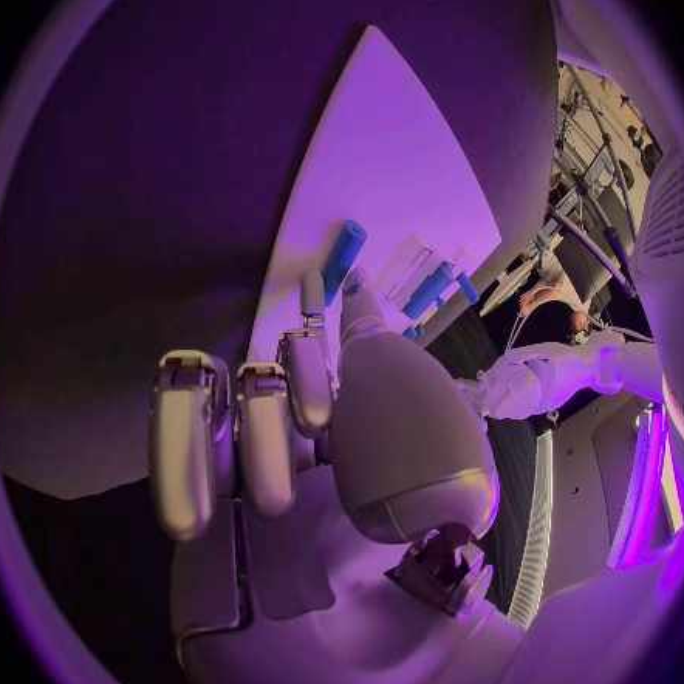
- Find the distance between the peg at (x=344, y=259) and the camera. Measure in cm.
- 11.8 centimetres.
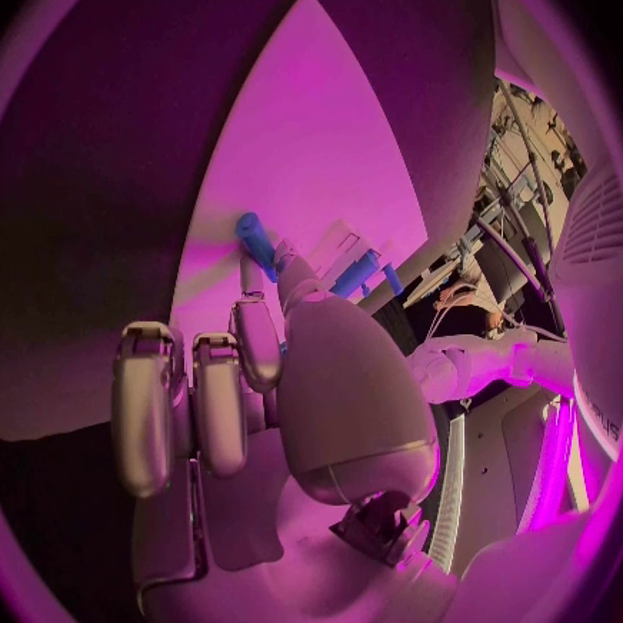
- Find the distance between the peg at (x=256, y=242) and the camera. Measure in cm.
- 10.6 centimetres.
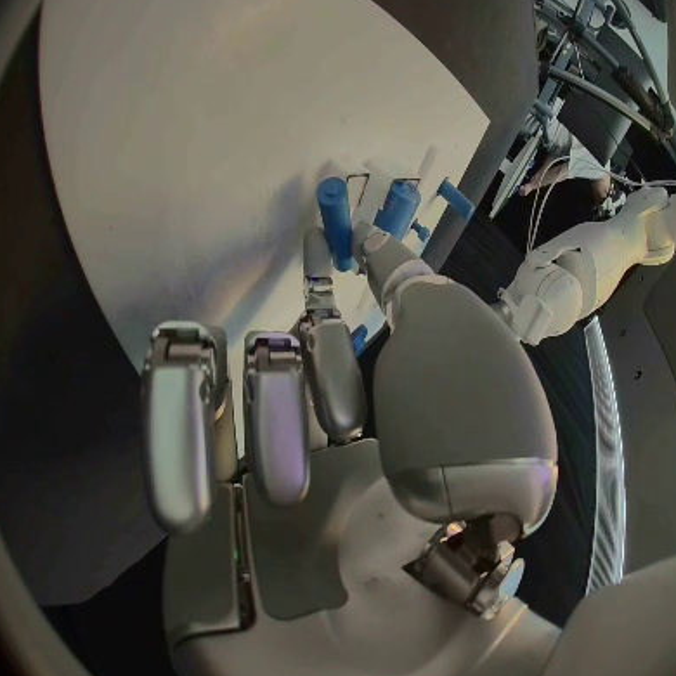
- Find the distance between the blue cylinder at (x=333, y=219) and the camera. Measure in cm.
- 10.7 centimetres.
